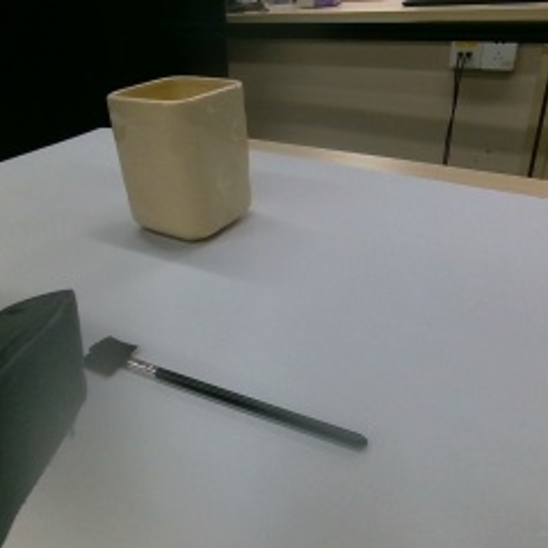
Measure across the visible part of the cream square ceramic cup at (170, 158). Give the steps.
True span ≈ 9.6 cm
Edge pixels: (123, 163), (248, 151)
Span in pixels = √((248 − 123)² + (163 − 151)²) = 126 px
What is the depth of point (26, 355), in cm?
7.0
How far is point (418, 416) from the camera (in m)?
0.230
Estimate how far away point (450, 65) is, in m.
1.368
